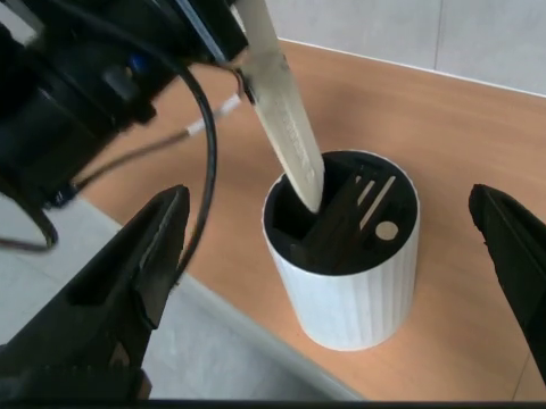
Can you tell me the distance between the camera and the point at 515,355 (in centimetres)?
41.2

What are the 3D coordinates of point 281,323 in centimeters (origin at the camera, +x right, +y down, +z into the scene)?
(1.3, 16.5, 51.4)

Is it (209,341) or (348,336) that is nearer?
(348,336)

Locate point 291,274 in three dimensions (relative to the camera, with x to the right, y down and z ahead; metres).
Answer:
(0.019, 0.066, 0.349)

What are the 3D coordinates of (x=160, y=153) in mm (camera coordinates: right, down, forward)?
(-239, -110, 824)

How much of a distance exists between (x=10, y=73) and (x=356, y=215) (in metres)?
0.279

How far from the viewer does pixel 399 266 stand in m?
0.339

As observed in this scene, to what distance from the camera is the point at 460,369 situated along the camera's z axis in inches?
16.50

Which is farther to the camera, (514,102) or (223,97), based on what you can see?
(223,97)

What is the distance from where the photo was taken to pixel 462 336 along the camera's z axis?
440 mm

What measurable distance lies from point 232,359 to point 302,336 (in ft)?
3.107

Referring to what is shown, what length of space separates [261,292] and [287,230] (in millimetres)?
200

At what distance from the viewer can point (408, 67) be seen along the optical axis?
76.1 centimetres

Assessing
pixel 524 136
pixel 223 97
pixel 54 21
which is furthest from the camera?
pixel 223 97

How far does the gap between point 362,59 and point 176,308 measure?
118.2cm

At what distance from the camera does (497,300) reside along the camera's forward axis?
17.93 inches

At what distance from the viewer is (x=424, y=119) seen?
2.280 ft

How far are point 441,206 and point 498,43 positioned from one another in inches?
12.13

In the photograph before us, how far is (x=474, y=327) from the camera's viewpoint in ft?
1.454

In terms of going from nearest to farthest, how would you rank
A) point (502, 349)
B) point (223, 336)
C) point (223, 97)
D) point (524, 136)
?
point (502, 349)
point (524, 136)
point (223, 97)
point (223, 336)

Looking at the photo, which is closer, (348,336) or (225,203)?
(348,336)

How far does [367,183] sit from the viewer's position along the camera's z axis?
1.224 ft

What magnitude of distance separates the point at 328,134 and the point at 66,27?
56.8cm
